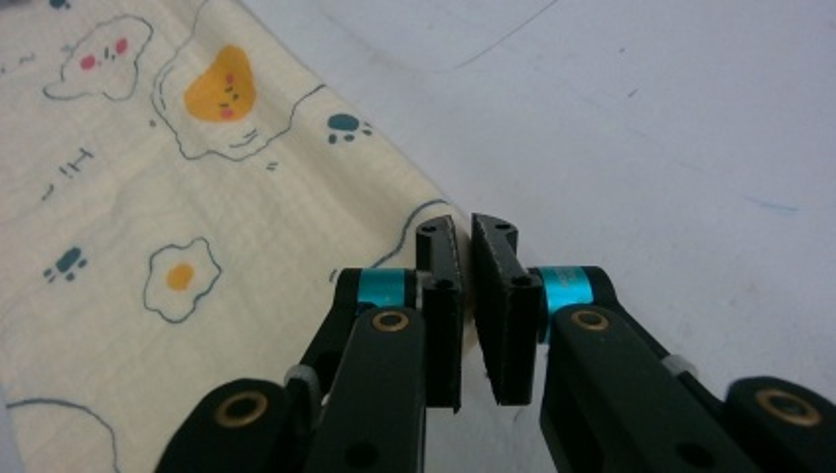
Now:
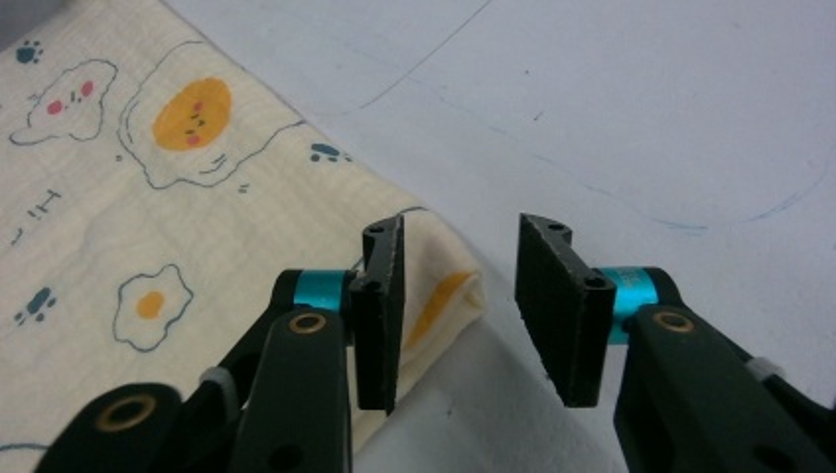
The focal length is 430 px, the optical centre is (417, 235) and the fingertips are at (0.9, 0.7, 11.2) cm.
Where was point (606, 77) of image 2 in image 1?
[701, 62]
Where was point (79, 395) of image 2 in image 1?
[107, 358]
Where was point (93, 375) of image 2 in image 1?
[122, 340]
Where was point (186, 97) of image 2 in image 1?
[219, 68]
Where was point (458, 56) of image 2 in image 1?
[553, 28]
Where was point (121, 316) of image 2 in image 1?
[151, 285]
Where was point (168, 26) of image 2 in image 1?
out of view
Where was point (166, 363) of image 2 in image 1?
[194, 337]
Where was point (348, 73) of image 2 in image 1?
[439, 35]
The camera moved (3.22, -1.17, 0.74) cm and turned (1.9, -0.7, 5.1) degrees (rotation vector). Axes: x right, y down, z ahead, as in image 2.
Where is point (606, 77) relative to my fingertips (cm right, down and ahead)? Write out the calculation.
Same point in image 1: (701, 62)
Lens distortion: small
With the camera's turn undone = (701, 62) rotated by (-1.9, 0.7, -5.1) degrees = (689, 53)
Disparity in x = 689 - 606 = 83 px
Pixels from centre = 689 - 417 = 272 px
Depth = (focal length × move right - pixels from centre × move ahead) / disparity = (430 × 3.22 - 272 × 0.74) / 83 = (1384.6 - 201.28) / 83 = 1183.32 / 83 = 14.3 cm
Right of the camera = (x - centre x) × depth / focal length = (606 - 417) × 14.3 / 430 = 6.3 cm
Down from the camera = (y - centre y) × depth / focal length = (77 - 235) × 14.3 / 430 = -5.3 cm
From the fingertips = (right, down, depth) - fingertips = (6.3, -5.3, 14.3) - (0.9, 0.7, 11.2) = (5.4, -6.0, 3.1) cm
Would the fingertips close on that exact spot? no
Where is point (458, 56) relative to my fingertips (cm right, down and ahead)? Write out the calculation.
Same point in image 1: (553, 28)
Lens distortion: small
With the camera's turn undone = (553, 28) rotated by (-1.9, 0.7, -5.1) degrees = (538, 33)
Disparity in x = 538 - 458 = 80 px
Pixels from centre = 538 - 417 = 121 px
Depth = (focal length × move right - pixels from centre × move ahead) / disparity = (430 × 3.22 - 121 × 0.74) / 80 = (1384.6 - 89.54) / 80 = 1295.06 / 80 = 16.2 cm
Right of the camera = (x - centre x) × depth / focal length = (458 - 417) × 16.2 / 430 = 1.5 cm
Down from the camera = (y - centre y) × depth / focal length = (56 - 235) × 16.2 / 430 = -6.7 cm
From the fingertips = (right, down, depth) - fingertips = (1.5, -6.7, 16.2) - (0.9, 0.7, 11.2) = (0.6, -7.4, 5.0) cm
Would the fingertips close on that exact spot? no
